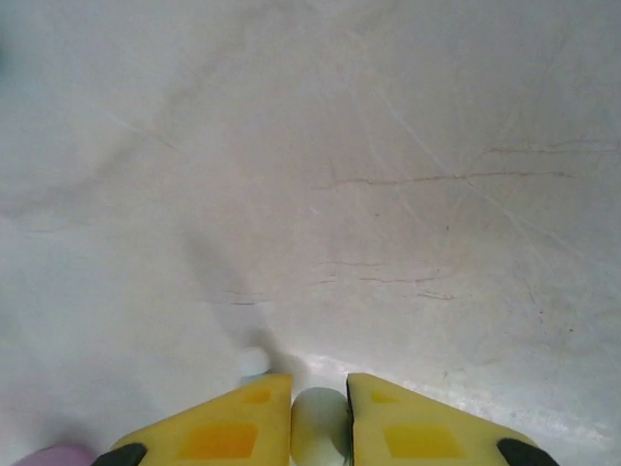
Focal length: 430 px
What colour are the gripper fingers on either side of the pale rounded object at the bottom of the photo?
Yellow
Point (83, 205) farther than the spot located at (320, 442) by? I need it in centimetres. Return JSON.
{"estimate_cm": 10.5}
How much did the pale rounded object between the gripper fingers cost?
Can't tell from the photo
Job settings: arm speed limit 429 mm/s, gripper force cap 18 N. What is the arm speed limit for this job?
429 mm/s
Depth ordering question: point (188, 333) in front of point (428, 226) relative to the camera? Return JSON.
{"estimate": false}
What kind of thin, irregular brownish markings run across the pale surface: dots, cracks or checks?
Cracks
